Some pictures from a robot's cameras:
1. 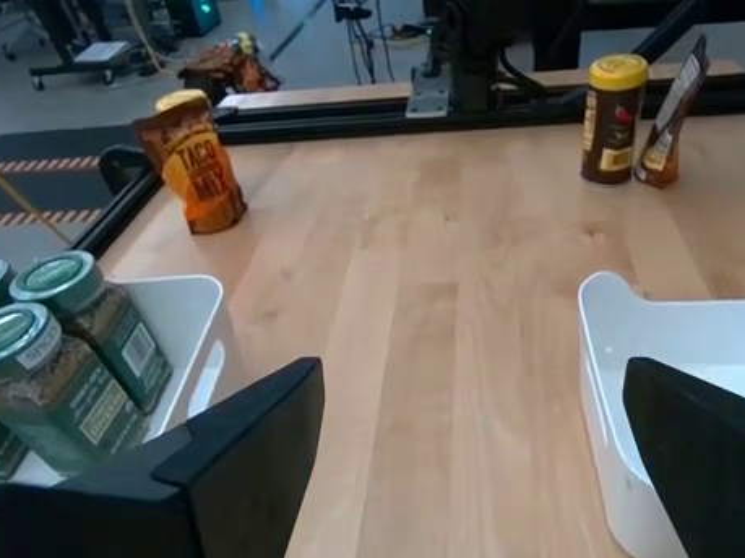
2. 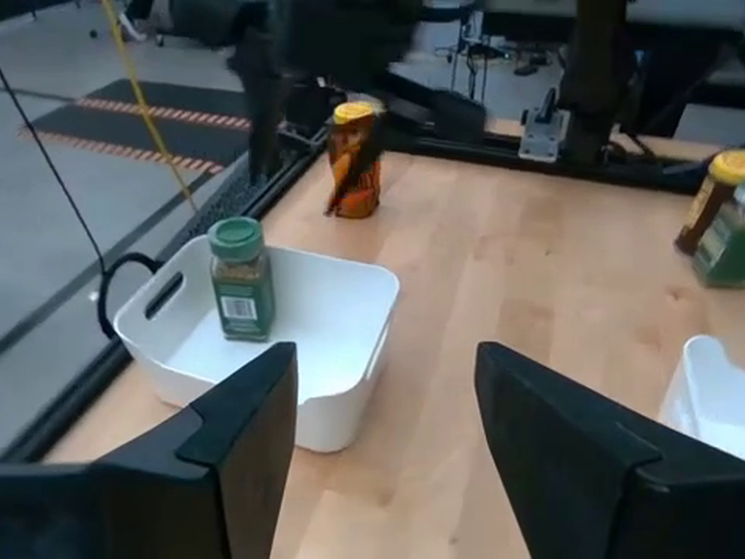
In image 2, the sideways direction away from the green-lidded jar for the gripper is right.
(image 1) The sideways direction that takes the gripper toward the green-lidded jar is left.
